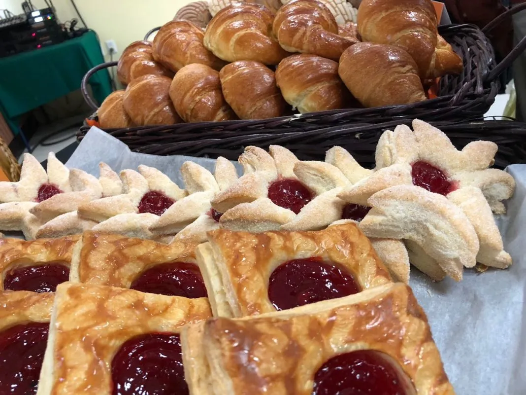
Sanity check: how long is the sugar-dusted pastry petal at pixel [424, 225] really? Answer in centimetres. 6.7 cm
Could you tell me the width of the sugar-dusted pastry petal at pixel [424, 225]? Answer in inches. 1.2 in
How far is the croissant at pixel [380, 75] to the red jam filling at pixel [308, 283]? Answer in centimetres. 18.9 cm
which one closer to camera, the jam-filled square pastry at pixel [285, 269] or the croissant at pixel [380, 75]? the jam-filled square pastry
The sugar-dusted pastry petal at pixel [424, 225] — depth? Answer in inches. 11.5 in
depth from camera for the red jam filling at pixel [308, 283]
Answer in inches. 10.9 in
